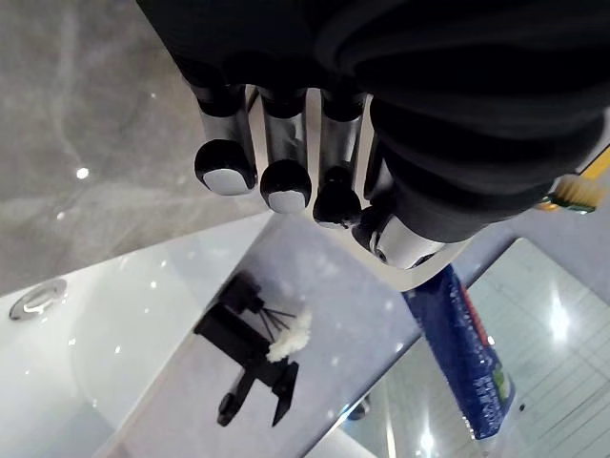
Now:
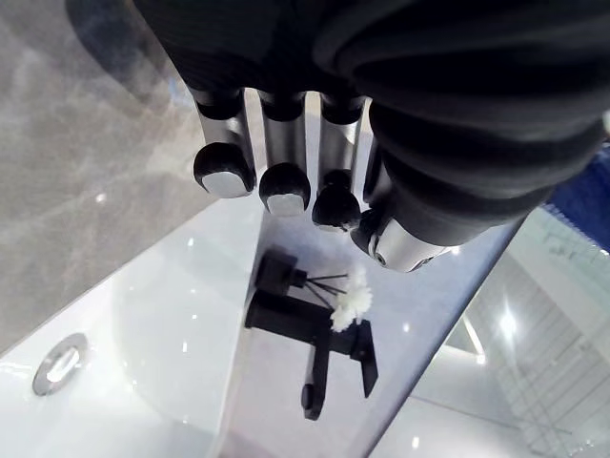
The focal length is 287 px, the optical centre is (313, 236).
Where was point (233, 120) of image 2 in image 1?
on the gripper
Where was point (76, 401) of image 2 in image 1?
[27, 338]
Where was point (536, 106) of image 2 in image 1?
on the gripper
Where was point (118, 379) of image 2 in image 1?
[65, 336]
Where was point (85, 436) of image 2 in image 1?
[16, 374]
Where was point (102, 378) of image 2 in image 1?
[55, 329]
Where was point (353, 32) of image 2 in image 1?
on the gripper
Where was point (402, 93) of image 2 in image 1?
on the gripper
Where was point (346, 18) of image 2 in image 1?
on the gripper
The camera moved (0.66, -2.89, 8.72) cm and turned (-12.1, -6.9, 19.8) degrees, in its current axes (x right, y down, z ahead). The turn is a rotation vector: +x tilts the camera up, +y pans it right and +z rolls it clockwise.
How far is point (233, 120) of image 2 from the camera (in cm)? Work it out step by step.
Match in image 1: it moves with the camera, so can't triangulate
Estimated depth ≈ 10.4 cm
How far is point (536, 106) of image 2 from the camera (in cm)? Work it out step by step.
Match in image 1: it moves with the camera, so can't triangulate
Estimated depth ≈ 4.2 cm
